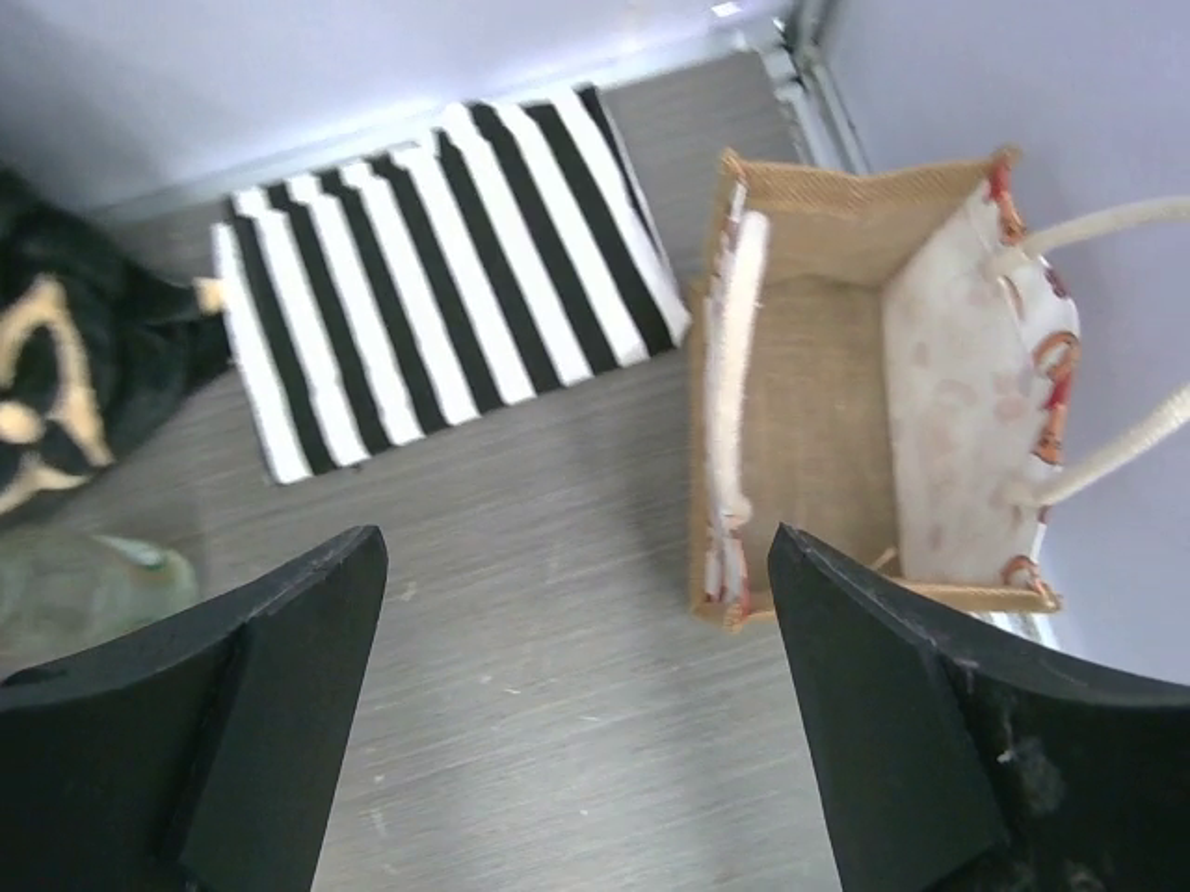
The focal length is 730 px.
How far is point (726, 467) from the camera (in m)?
0.258
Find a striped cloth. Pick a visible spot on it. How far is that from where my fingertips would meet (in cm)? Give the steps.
Where the fingertips would meet: pixel (574, 542), depth ≈ 14.9 cm
Striped cloth: pixel (443, 279), depth ≈ 48.8 cm
Forward = object depth − fingertip depth = 48.8 − 14.9 = 33.9 cm
Right of the fingertips ≈ -9.2 cm
Down from the fingertips ≈ -13.5 cm
Distance = √(forward² + right² + down²) = √(33.9² + (-9.2)² + (-13.5)²) = 37.6 cm
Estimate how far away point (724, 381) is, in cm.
22.6
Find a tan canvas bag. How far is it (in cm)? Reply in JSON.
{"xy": [885, 329], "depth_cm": 46.9}
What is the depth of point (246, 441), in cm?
48.1
